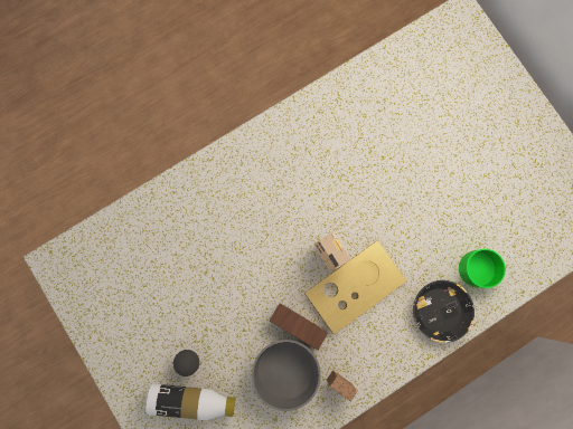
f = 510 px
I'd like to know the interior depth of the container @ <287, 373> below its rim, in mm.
Approximately 47 millimetres

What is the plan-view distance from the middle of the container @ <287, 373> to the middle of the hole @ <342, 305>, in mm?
Approximately 144 millimetres

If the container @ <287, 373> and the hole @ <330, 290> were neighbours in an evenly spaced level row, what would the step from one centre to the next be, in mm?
Approximately 153 millimetres

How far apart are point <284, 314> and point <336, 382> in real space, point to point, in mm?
Approximately 133 millimetres

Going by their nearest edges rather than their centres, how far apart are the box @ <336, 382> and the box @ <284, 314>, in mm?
Approximately 46 millimetres

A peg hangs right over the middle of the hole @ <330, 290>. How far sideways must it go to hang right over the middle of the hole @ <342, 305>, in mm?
Approximately 32 millimetres

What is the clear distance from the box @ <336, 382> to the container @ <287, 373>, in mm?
Approximately 15 millimetres

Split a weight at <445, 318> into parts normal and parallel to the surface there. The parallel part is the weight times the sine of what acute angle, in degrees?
Approximately 0 degrees

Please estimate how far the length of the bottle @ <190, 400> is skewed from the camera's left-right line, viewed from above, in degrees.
Approximately 6 degrees

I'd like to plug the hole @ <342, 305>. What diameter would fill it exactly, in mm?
Approximately 16 millimetres

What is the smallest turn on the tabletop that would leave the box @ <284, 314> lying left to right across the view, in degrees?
Approximately 31 degrees

